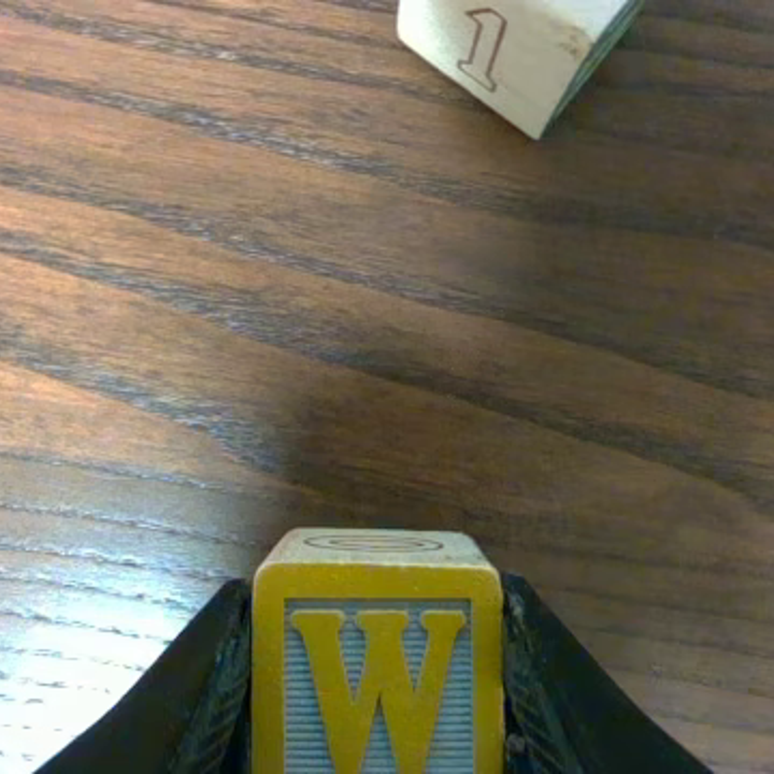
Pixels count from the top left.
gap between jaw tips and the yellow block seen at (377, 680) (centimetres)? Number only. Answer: 1.5
